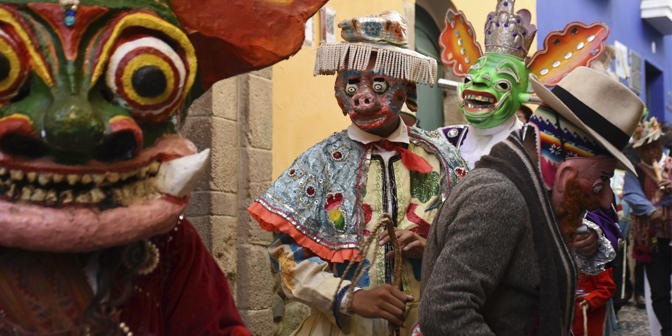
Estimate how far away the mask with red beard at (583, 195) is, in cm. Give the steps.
Endpoints: (570, 158), (570, 243)
Actual size ≈ 27.1 cm
Size in the image = 243 − 158 = 85 px
Focal length ≈ 740 px
Distance = focal length × actual size ÷ size in the image = 740 × 27.1 ÷ 85 = 235.9 cm
